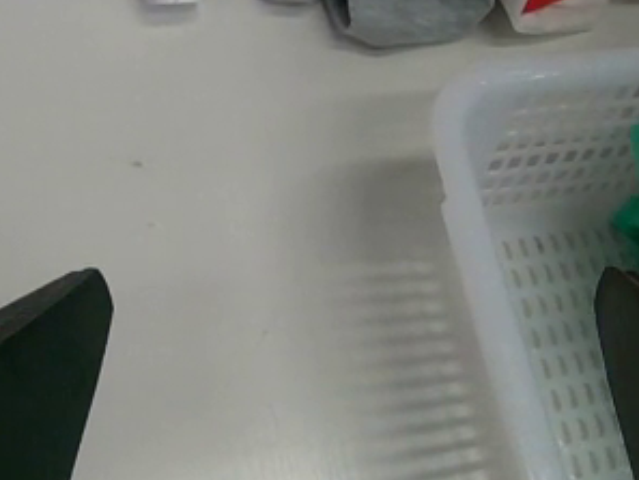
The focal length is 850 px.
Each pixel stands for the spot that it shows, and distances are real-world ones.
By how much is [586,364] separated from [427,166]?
129 mm

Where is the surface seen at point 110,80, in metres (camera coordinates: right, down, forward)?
(-0.106, -0.082, 0.432)

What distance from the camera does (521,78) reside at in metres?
0.358

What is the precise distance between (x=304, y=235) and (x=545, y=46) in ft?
0.654

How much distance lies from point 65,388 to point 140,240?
0.894ft

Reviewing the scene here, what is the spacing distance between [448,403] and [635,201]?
15.0 cm

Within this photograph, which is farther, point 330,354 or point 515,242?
point 515,242

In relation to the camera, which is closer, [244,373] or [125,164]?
[244,373]

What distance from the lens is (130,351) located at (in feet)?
1.250

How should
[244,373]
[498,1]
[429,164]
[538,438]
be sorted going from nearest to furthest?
1. [538,438]
2. [244,373]
3. [429,164]
4. [498,1]

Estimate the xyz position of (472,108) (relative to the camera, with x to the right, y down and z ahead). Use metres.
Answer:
(0.064, -0.055, 0.349)

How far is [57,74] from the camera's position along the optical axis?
42.8 centimetres

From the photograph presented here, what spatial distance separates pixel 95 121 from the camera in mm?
422

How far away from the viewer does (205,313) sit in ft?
1.291

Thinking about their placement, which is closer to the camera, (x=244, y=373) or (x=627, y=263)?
(x=244, y=373)

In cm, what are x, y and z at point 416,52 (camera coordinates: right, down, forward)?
(5.6, -10.7, 47.5)

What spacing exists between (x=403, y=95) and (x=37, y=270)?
8.28 inches

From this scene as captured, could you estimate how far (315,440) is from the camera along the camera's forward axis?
0.380m

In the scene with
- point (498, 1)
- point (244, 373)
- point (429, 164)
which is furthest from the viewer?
point (498, 1)

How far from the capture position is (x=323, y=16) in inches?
18.63

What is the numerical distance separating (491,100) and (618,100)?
2.95 inches

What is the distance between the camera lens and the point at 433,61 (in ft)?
1.560

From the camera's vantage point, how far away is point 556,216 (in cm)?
44.5
